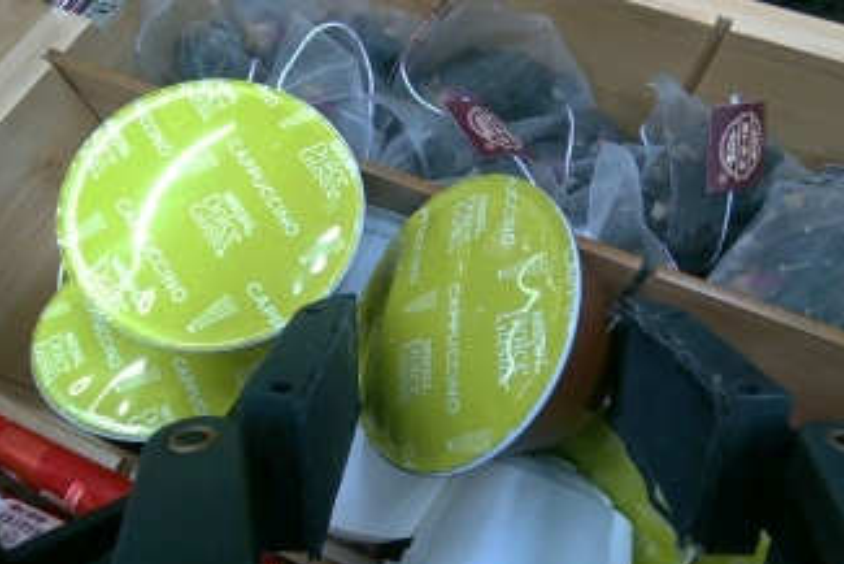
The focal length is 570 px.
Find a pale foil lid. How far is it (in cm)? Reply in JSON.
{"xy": [209, 222], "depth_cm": 10.0}
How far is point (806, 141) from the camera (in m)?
0.14
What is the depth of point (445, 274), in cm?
9.1
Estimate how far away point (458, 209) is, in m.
0.09
